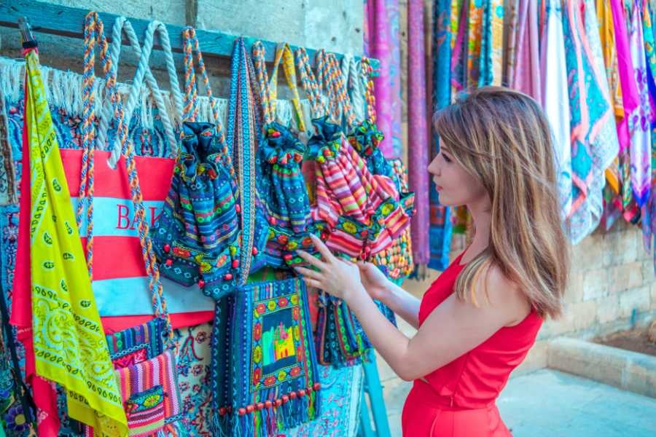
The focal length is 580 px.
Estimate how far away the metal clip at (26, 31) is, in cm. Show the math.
Edges: (23, 16), (28, 42)
Physical size ~ 5.7 cm
Size in the image = sqrt((28 - 23)**2 + (42 - 16)**2) = 26 px
Distance = focal length * physical size / size in the image = 580 * 5.7 / 26 = 127.2 cm
